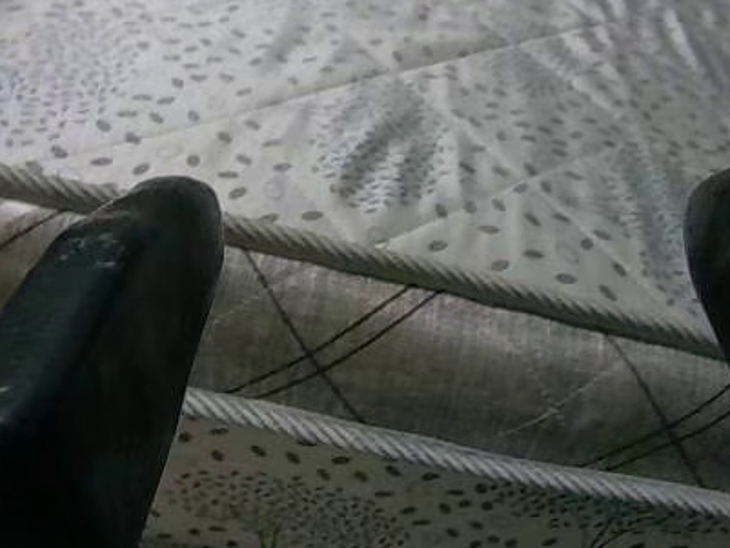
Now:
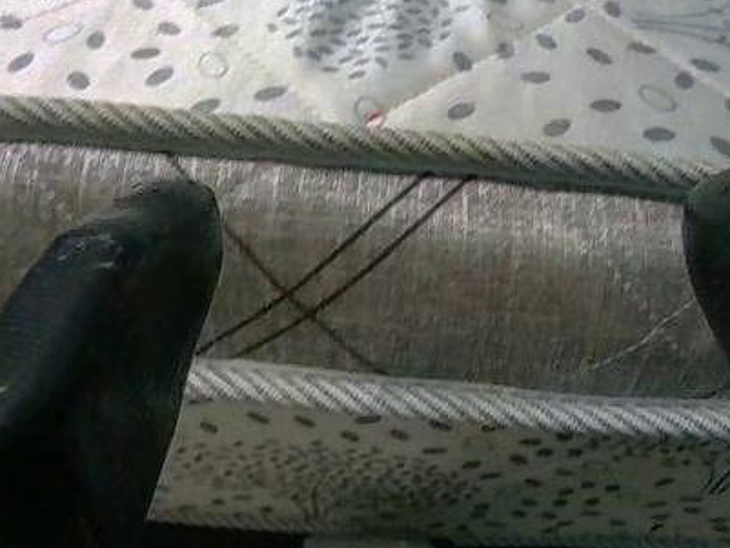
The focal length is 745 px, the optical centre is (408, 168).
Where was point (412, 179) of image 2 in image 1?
[402, 287]
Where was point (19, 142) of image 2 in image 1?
hidden
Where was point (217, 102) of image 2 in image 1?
[276, 217]
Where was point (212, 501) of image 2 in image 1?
[189, 530]
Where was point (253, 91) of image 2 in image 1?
[301, 213]
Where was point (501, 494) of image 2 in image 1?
[425, 542]
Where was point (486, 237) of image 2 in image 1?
[447, 332]
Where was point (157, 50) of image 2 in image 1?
[235, 174]
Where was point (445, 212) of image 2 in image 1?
[422, 312]
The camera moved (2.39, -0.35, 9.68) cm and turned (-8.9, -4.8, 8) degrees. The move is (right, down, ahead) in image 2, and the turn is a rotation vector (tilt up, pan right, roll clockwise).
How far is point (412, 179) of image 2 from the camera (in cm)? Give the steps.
In image 1: (402, 287)
Lens distortion: small
Without the rotation = (402, 287) rotated by (8.9, 4.8, -8) degrees = (473, 166)
Shift in x = 473 − 412 = 61 px
Pixels from centre = 473 − 408 = 65 px
Depth = (focal length × move right − pixels from centre × move ahead) ÷ shift = (745 × 2.39 − 65 × 9.68) ÷ 61 = (1780.55 − 629.2) ÷ 61 = 1151.35 ÷ 61 = 18.9 cm
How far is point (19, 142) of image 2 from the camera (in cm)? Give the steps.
In image 1: hidden, so can't triangulate
Depth by eye ≈ 18.7 cm
